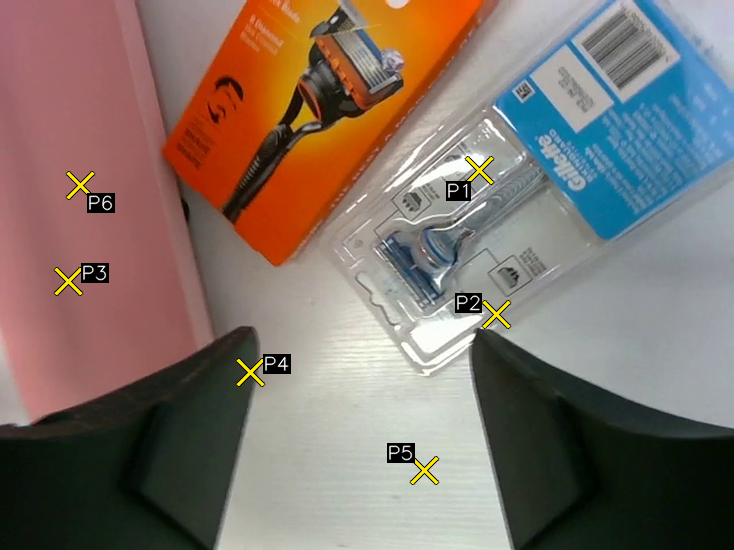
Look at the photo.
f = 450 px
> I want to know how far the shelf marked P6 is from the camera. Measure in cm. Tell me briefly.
Roughly 28cm.
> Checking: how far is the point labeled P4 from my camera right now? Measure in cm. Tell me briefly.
14cm, roughly.
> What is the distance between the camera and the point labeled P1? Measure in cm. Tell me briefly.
I'd say 23cm.
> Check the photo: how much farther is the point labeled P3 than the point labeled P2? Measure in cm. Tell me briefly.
6cm.
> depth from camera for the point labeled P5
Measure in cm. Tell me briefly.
Approximately 26cm.
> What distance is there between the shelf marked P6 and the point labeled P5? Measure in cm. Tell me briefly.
~27cm
